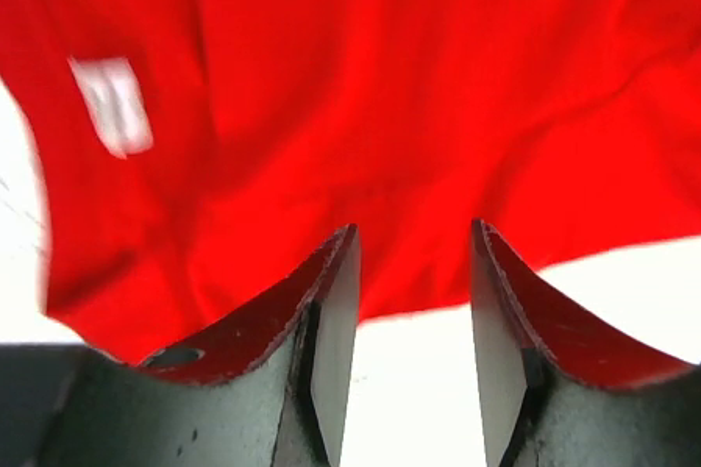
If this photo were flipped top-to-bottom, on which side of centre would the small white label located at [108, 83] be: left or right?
left
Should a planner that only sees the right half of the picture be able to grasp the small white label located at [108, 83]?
no
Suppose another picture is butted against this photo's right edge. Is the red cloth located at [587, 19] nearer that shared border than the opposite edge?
yes
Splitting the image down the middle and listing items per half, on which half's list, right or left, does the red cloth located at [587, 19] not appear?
left
